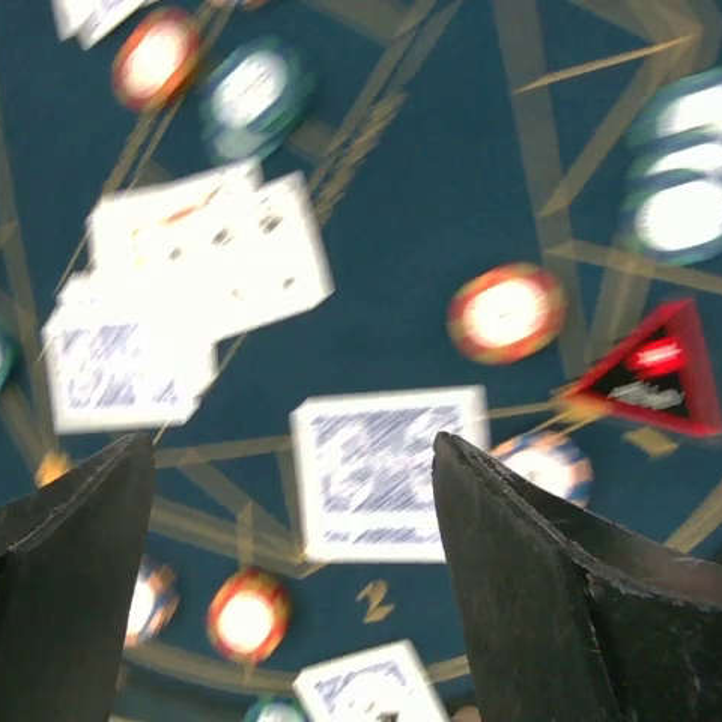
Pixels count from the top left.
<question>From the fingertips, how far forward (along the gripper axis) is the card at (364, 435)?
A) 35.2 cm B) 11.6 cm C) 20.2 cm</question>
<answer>B</answer>
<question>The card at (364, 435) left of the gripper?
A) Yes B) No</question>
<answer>B</answer>
